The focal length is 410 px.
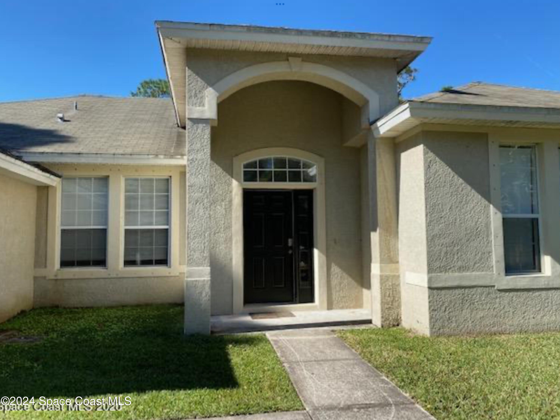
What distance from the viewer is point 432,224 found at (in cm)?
593

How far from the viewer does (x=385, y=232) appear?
6.58 meters

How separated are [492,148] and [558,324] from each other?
2.86 m

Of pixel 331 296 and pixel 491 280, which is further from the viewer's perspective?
pixel 331 296

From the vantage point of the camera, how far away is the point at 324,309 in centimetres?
769

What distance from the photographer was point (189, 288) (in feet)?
19.7

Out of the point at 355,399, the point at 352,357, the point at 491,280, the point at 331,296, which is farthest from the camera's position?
the point at 331,296

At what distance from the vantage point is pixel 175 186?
29.3 ft

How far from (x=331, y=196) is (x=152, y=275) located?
4.14 m

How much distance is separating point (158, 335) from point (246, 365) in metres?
1.97

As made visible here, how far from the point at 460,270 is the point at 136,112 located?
9.86 metres

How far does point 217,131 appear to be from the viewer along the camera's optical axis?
25.6 feet

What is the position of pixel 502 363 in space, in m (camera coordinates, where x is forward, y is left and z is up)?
(4.69, -2.55, -1.76)

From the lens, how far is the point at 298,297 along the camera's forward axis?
8000 millimetres

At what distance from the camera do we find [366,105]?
6.89m

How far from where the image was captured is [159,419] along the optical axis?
11.1 feet

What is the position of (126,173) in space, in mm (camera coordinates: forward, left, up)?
(8837, 3317, 780)

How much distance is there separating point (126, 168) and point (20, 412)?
6.03m

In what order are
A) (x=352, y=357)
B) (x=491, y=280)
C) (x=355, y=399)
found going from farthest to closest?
(x=491, y=280) → (x=352, y=357) → (x=355, y=399)

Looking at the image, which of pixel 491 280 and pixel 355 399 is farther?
pixel 491 280

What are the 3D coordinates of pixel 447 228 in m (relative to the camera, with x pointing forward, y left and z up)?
(5.98, -2.44, -0.27)

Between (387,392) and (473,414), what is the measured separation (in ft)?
2.61
